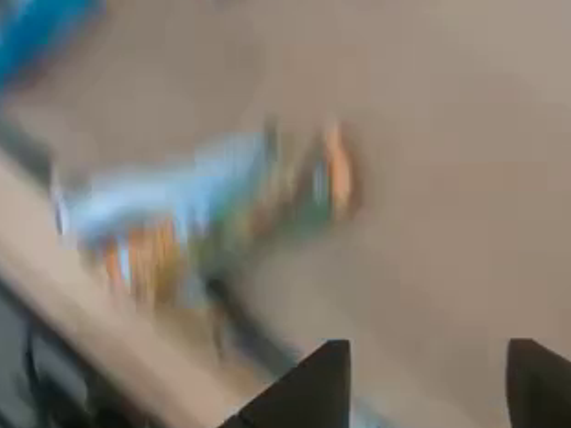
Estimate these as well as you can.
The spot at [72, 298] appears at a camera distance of 395 millimetres.
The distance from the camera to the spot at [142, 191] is 298 millimetres.
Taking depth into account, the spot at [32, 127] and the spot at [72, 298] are 106 millimetres apart.
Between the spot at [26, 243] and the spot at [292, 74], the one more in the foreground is the spot at [292, 74].
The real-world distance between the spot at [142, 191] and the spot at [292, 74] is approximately 90 millimetres.
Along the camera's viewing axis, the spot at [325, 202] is 266 millimetres out.
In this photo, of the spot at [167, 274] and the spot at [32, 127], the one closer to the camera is the spot at [167, 274].
